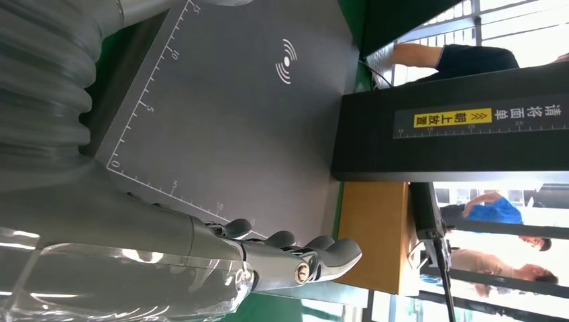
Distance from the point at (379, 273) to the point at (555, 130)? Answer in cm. Approx. 29 centimeters.
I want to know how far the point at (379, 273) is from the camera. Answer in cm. Approx. 45 centimeters.
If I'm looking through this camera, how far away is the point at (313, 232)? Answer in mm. Approx. 361 millimeters.
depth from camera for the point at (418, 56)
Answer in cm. Approx. 94 centimeters.
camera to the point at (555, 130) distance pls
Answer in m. Approx. 0.30 meters.
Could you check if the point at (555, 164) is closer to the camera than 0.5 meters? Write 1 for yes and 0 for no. 1
